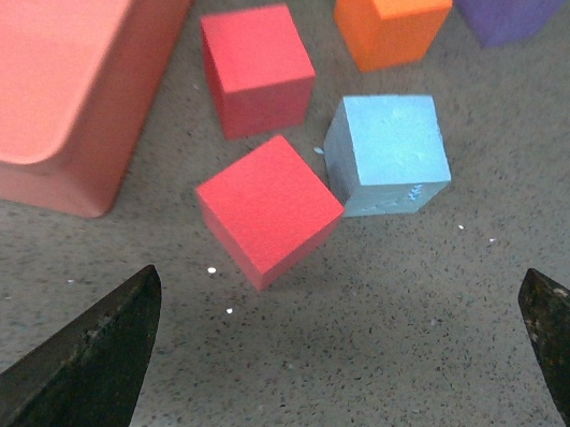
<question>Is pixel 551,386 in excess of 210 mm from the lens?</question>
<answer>No</answer>
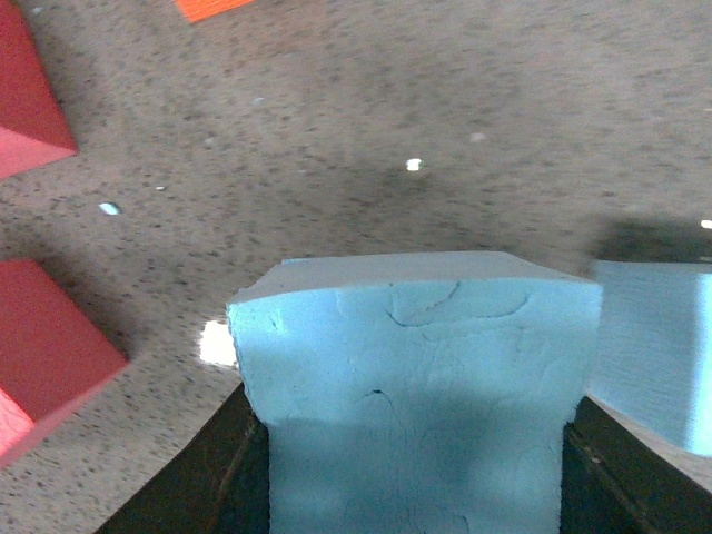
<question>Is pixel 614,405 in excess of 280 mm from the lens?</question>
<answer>No</answer>
